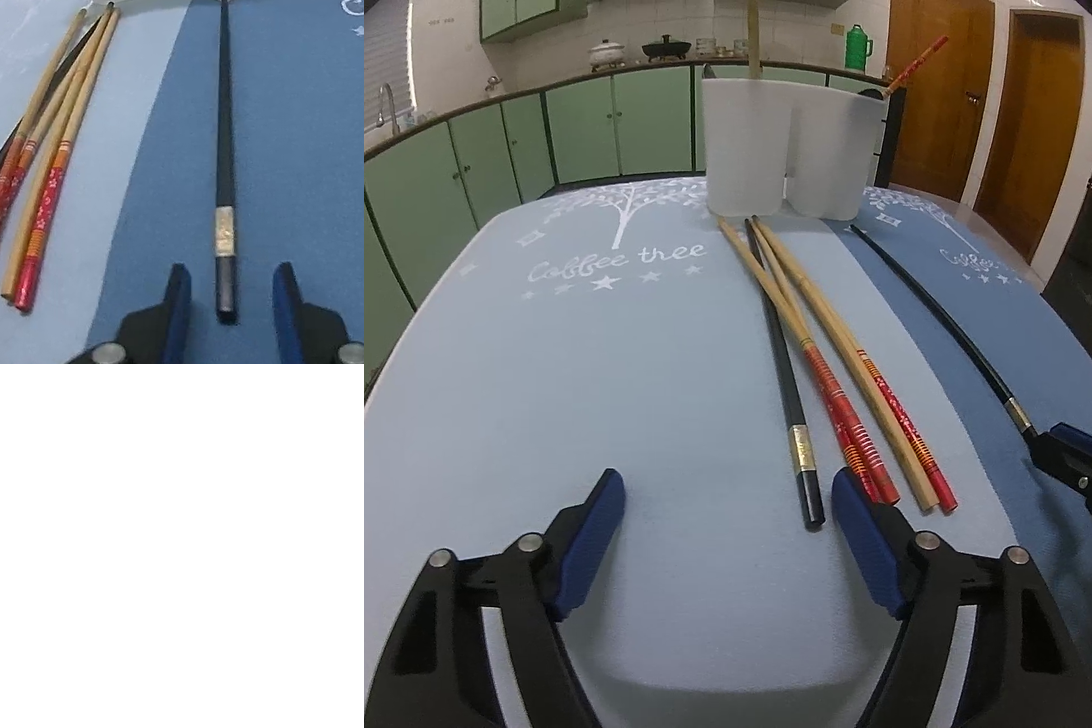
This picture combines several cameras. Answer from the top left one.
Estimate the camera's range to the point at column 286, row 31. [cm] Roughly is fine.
roughly 23 cm

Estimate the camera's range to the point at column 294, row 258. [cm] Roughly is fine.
roughly 13 cm

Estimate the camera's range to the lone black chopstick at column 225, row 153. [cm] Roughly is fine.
roughly 17 cm

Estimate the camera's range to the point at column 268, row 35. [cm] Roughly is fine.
roughly 23 cm

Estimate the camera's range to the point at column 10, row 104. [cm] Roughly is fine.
roughly 26 cm

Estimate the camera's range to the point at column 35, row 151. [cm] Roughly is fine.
roughly 21 cm

